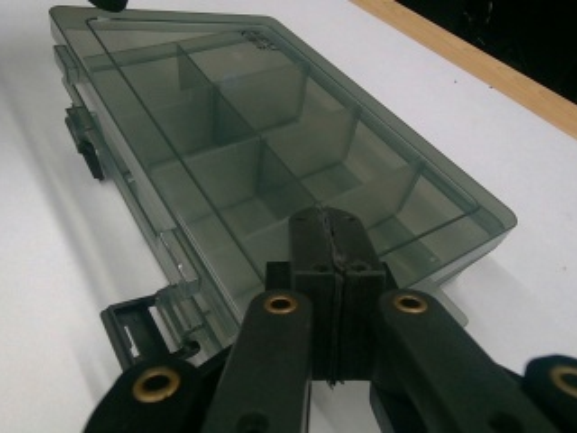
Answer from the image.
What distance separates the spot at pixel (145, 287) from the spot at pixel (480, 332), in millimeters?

~156 mm.

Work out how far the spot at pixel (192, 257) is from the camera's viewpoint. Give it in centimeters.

~11.8 cm.

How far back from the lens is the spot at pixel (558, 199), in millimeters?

~249 mm.

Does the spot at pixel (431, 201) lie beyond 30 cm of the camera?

No.

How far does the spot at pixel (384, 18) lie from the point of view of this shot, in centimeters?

~44.4 cm.

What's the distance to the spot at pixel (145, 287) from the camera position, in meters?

~0.175 m.

